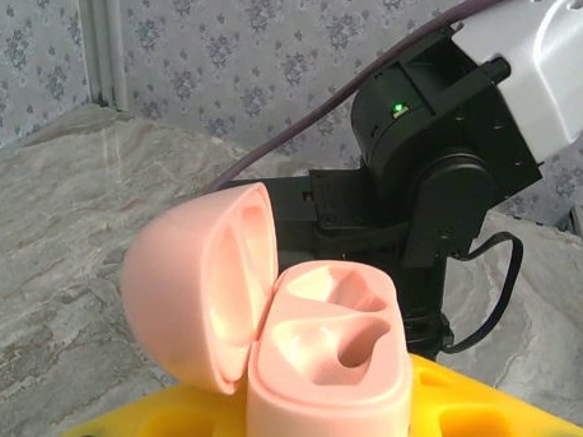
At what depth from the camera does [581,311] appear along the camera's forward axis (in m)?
0.507

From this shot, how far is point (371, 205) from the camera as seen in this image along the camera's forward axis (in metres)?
0.198

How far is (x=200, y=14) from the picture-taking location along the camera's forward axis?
0.700 metres

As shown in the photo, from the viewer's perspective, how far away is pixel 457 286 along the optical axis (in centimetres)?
51.7

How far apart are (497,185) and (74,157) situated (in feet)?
1.844

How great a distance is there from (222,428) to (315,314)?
0.77 inches

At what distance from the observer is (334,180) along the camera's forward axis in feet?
0.679

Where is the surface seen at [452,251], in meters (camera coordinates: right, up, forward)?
(0.067, -0.014, 0.206)

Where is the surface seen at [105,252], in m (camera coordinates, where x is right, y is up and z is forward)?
(-0.183, -0.033, 0.498)

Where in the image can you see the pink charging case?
[325, 379]

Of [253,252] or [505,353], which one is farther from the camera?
[505,353]

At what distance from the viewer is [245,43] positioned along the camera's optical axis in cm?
70.2

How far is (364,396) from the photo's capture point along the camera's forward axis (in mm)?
57

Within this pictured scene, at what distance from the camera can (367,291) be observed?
0.080 metres

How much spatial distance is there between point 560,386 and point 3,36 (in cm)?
71.7

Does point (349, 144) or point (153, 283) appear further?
point (349, 144)

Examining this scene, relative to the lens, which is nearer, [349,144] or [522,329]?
[522,329]

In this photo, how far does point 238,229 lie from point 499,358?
44.1 cm
